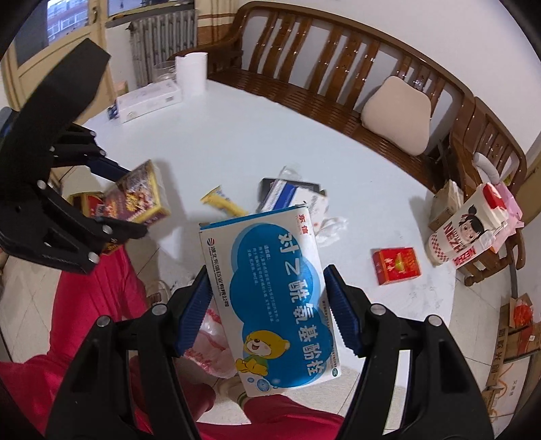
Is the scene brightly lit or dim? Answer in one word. Bright
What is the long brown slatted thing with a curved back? A wooden bench
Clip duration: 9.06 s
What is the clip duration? 9.06 s
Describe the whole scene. A white table holds several packages and small items, with a curved wooden bench along its far side. Black gripper parts reach into the view, and a blue package with a cartoon bear is in front. Red fabric and a light tiled floor can be seen lower down.
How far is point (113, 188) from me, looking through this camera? 0.161 m.
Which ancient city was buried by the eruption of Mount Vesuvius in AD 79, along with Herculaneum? Pompeii
